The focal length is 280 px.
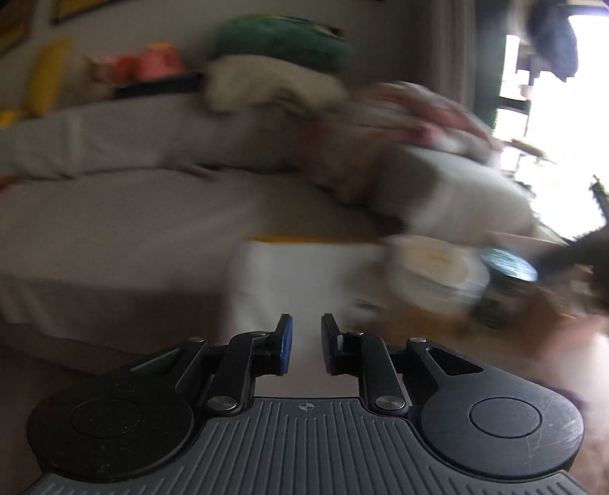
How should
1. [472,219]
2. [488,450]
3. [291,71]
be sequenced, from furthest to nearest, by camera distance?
1. [291,71]
2. [472,219]
3. [488,450]

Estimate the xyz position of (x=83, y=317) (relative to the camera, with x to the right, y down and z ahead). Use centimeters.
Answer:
(-45.3, 13.6, 44.4)

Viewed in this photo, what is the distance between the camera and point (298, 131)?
0.89 metres

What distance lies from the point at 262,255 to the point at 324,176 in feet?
1.59

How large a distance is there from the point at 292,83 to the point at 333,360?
0.88 m

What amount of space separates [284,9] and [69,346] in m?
1.35

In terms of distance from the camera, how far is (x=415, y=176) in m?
0.49

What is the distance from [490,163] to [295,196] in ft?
1.62

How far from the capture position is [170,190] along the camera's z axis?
2.270ft

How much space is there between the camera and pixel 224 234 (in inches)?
21.14

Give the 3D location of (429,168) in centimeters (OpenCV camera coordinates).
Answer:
(21.6, -14.3, 44.4)

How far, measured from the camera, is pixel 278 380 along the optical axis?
223mm

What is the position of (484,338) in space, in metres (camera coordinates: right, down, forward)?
(0.211, 0.102, 0.275)

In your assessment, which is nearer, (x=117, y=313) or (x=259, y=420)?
(x=259, y=420)

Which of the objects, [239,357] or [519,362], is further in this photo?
[519,362]

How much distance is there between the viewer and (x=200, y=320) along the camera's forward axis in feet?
1.54

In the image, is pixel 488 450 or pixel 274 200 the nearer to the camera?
pixel 488 450

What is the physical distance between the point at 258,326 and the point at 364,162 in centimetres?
52.6

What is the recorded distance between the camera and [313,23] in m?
0.77

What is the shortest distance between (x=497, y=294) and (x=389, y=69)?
1.09 metres

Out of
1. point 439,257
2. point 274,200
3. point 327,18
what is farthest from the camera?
point 327,18

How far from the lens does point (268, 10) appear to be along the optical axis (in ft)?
2.74

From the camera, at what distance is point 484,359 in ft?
0.82
